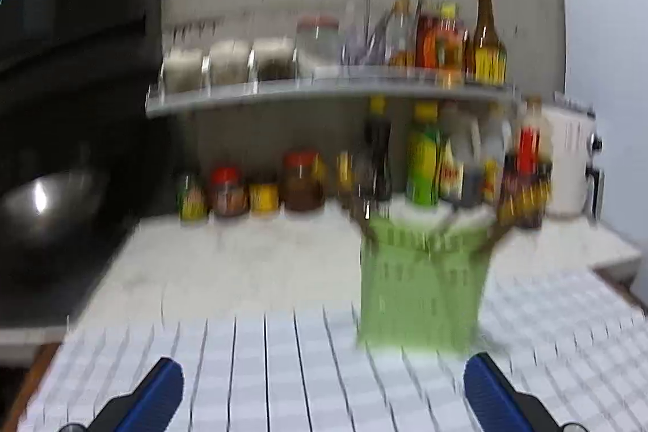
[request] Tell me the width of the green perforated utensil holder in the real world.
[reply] Close to 13.2 centimetres.
